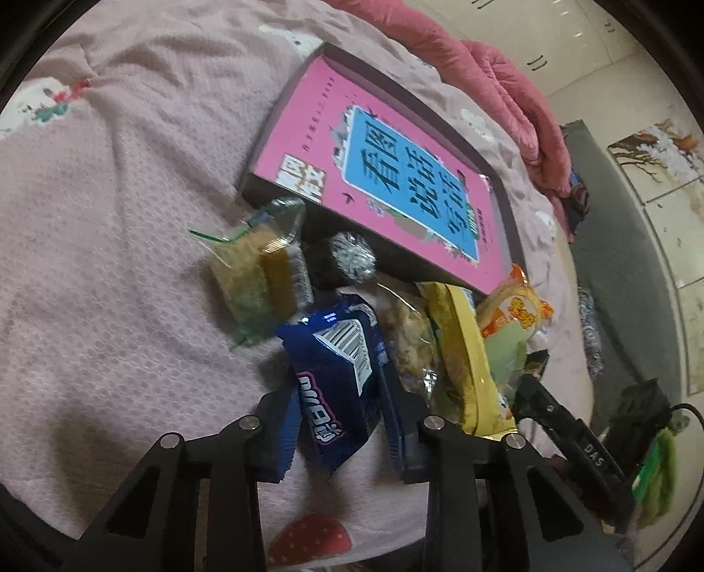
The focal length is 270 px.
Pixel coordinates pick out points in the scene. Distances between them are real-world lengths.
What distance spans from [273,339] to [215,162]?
0.099 metres

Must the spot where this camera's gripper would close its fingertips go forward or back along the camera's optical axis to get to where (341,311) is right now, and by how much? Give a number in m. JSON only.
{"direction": "back", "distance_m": 0.027}

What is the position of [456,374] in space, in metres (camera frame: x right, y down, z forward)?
(0.052, 0.034, 0.118)

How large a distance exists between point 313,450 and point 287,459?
0.052 m

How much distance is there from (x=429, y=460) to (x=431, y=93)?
44.8cm

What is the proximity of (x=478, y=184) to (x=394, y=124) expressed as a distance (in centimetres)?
15.4

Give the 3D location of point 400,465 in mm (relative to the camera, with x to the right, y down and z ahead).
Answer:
(16, 47, 67)

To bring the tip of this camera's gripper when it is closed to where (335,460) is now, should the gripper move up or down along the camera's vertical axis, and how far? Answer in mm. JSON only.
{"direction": "down", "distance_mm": 31}

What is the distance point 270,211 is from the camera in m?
0.102

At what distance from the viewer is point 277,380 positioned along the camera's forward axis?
0.382 feet

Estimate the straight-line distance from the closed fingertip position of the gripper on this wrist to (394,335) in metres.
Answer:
0.030

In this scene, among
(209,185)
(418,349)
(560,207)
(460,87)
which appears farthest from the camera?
(560,207)

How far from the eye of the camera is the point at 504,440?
0.064m

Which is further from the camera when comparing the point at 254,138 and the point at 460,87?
the point at 460,87

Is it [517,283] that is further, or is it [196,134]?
[517,283]

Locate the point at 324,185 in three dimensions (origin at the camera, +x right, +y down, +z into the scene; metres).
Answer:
(-0.014, -0.074, 0.162)

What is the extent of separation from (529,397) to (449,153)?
29.8cm

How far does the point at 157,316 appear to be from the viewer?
8.9cm

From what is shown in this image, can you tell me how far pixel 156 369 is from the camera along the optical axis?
0.282ft

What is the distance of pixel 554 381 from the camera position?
333mm

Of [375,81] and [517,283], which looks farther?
[375,81]

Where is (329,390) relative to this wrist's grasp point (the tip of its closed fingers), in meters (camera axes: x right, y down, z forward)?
(-0.006, -0.003, -0.036)

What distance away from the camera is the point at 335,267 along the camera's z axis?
116 mm

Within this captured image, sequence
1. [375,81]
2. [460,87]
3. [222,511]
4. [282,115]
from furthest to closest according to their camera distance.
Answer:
[460,87]
[375,81]
[282,115]
[222,511]

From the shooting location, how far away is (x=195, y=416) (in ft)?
0.299

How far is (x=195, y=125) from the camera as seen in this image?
0.114 meters

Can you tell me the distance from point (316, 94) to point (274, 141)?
87 mm
